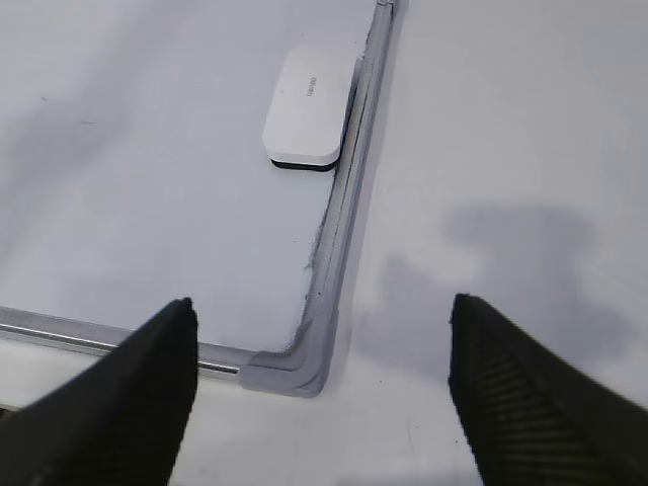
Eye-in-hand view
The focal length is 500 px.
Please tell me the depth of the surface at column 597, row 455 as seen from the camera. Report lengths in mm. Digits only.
62
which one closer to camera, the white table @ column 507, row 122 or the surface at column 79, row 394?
surface at column 79, row 394
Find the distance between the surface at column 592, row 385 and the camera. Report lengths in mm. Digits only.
82
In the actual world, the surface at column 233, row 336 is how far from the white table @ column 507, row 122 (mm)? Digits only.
298
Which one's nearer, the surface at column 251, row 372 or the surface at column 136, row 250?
surface at column 251, row 372
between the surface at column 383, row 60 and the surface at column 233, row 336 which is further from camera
surface at column 383, row 60
